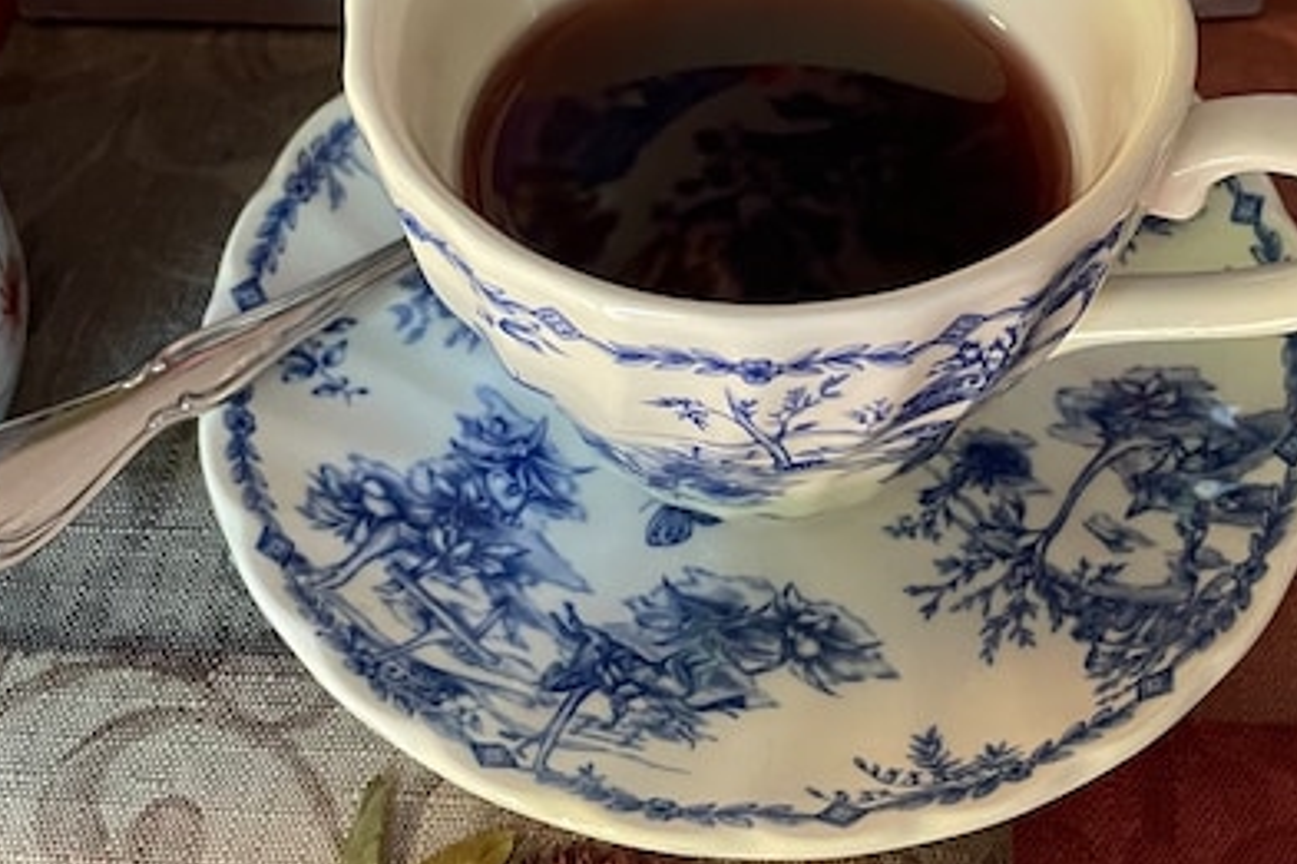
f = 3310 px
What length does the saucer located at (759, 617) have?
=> 12.2 centimetres
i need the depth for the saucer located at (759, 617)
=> 37.8 centimetres
